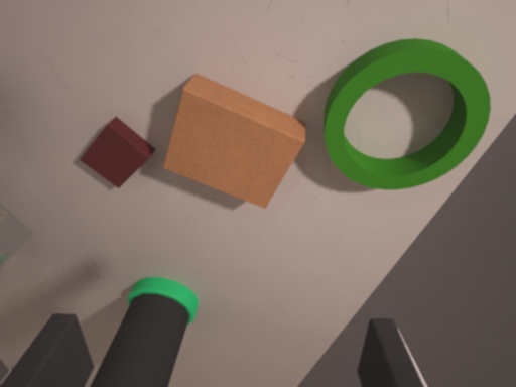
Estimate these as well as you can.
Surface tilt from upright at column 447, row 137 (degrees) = 0°
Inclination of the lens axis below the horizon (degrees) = 51°
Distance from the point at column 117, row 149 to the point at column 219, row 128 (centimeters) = 10 cm
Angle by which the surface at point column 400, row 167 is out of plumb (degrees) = 0°
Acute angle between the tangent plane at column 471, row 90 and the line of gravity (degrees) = 90°
